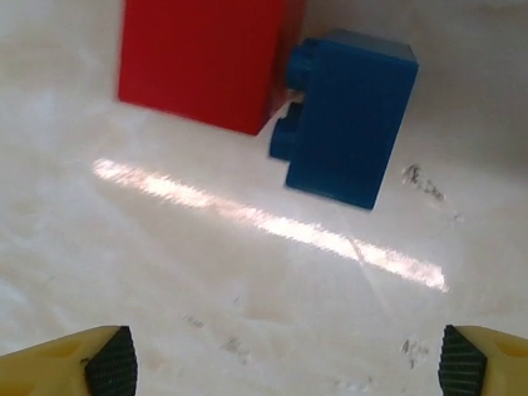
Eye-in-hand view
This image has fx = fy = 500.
If a text caption were centered exactly between the red lego @ <213, 14> and the smaller blue lego @ <348, 115>, on which side of the caption would the red lego @ <213, 14> be: right or left?
Left
A speaker who always confuses left and right asks for 'the left one' of the red lego @ <213, 14> and the smaller blue lego @ <348, 115> in this picture. Which do they actually want, the red lego @ <213, 14> or the smaller blue lego @ <348, 115>?
The smaller blue lego
Suppose the gripper picks items starting from the bottom of the frame and working up. Which of the smaller blue lego @ <348, 115> or the red lego @ <213, 14> does it pick second?
The red lego
